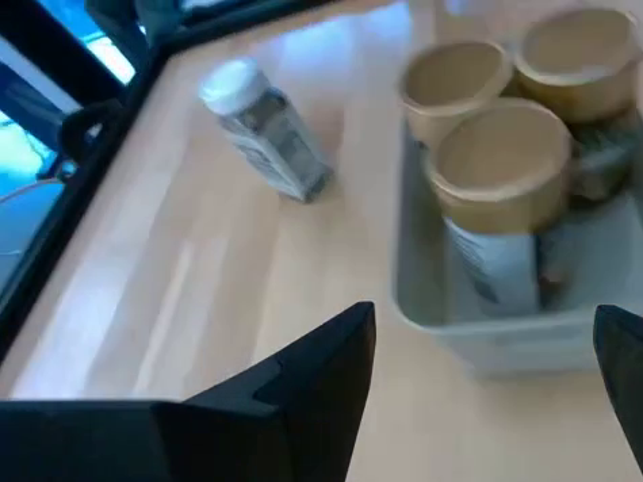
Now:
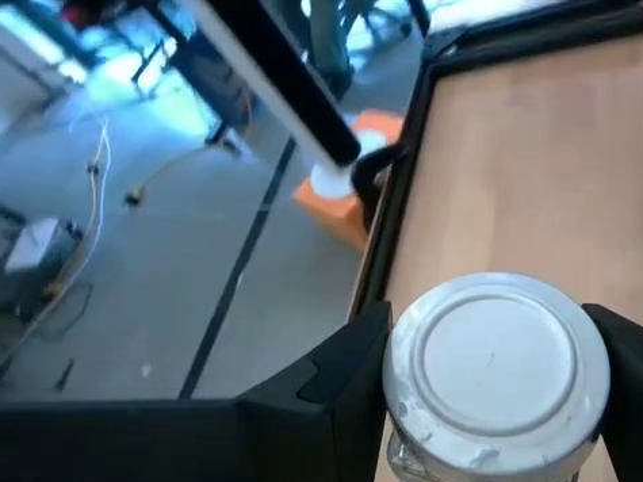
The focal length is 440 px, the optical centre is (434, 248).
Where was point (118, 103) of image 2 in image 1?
out of view
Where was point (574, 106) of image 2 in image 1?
[268, 61]
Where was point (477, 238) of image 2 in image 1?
[163, 174]
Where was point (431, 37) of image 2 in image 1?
[169, 18]
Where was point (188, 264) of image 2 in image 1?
hidden
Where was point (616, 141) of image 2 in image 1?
[288, 82]
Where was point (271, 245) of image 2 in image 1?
hidden
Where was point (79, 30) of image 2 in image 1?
out of view
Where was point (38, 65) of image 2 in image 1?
out of view
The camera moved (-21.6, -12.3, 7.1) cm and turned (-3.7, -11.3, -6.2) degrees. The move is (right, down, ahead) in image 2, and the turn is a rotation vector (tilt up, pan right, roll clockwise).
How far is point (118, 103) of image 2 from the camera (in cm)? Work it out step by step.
In image 1: out of view, so can't triangulate
Estimated depth ≈ 360.6 cm
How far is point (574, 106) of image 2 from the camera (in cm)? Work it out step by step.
In image 1: (268, 61)
Lens distortion: small
Without the rotation = (268, 61) rotated by (3.7, 11.3, 6.2) degrees = (380, 24)
Parallax in x = 380 − 574 = -194 px
Pixels from centre = 380 − 434 = -54 px
Depth = (focal length × move right − pixels from centre × move ahead) ÷ parallax = (440 × (-21.6) − (-54) × 7.1) ÷ (-194) = (-9504 − (-383.4)) ÷ (-194) = -9120.6 ÷ (-194) = 47.0 cm
